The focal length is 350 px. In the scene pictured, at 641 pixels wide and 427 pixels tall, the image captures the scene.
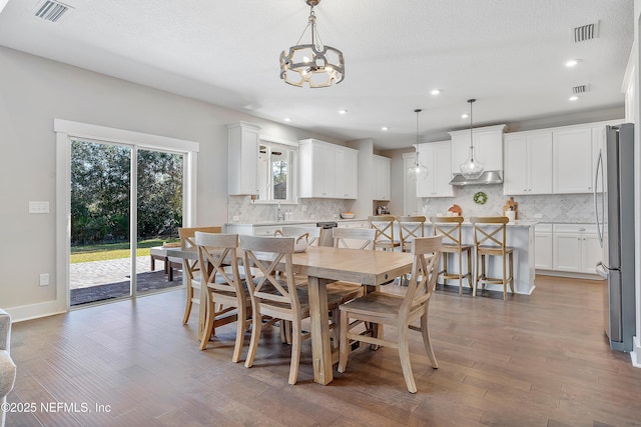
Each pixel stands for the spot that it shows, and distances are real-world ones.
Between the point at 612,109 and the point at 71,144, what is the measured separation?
7711mm

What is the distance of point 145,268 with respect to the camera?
4695mm

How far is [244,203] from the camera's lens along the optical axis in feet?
19.2

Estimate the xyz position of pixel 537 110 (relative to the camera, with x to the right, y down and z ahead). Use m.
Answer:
(3.52, -1.67, 5.70)

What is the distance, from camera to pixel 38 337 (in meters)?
3.05

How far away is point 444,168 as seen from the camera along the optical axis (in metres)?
7.13

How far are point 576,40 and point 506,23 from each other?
0.84 m

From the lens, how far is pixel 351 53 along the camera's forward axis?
363 centimetres

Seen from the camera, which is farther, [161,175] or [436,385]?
[161,175]

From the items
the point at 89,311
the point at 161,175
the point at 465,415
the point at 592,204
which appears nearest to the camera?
the point at 465,415

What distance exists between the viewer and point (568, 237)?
18.3 ft

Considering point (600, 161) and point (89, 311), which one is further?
point (89, 311)

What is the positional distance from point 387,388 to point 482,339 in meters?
1.26

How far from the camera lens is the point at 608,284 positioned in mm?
2885

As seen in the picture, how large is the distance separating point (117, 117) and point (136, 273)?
6.48ft

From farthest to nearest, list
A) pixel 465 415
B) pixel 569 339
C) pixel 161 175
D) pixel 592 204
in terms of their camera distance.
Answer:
1. pixel 592 204
2. pixel 161 175
3. pixel 569 339
4. pixel 465 415

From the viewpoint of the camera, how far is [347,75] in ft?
13.8

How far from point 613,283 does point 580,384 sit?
105 centimetres

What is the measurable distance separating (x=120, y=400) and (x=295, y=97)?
416 centimetres

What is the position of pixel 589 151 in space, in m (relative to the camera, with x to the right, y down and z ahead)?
(4.29, -0.99, 5.61)

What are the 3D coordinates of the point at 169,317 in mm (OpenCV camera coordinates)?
(-1552, 1072, 3617)

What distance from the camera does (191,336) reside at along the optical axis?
121 inches

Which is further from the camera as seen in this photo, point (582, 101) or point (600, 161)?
point (582, 101)
